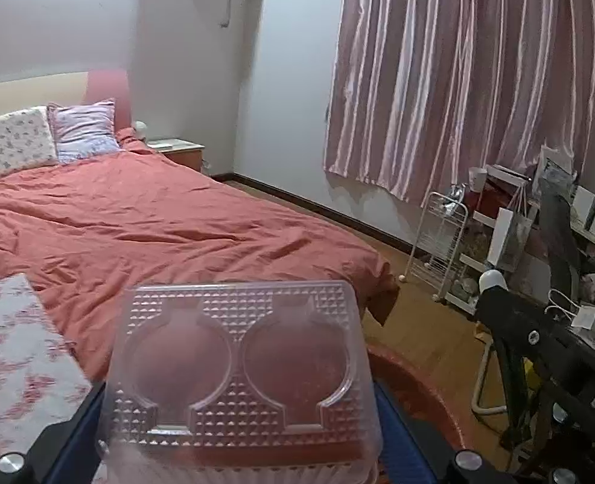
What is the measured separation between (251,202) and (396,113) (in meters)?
1.312

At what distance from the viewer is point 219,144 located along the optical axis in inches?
122.90

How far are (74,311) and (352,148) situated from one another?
86.31 inches

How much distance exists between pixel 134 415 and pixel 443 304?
208.4 cm

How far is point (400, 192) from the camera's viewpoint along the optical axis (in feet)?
7.702

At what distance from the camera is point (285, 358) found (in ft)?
0.334

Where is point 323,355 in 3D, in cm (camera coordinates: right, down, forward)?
(0.8, 3.2, 10.3)

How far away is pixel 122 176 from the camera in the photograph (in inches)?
65.03

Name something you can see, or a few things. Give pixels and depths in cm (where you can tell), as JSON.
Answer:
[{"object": "clear plastic clamshell container", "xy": [244, 389]}, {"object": "coral cover", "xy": [124, 226], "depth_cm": 116.7}]

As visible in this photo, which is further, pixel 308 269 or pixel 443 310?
pixel 443 310

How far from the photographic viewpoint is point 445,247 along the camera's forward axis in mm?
2245

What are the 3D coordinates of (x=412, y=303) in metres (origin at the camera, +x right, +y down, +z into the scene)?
(0.626, 0.310, 1.915)

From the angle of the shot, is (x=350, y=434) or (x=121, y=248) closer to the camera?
(x=350, y=434)

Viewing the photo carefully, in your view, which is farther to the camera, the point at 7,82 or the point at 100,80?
the point at 100,80

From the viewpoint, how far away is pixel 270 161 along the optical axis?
10.148ft

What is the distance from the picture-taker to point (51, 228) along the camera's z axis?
1084mm

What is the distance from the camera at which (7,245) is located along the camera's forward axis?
923 millimetres

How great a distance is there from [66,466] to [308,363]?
7.0 centimetres
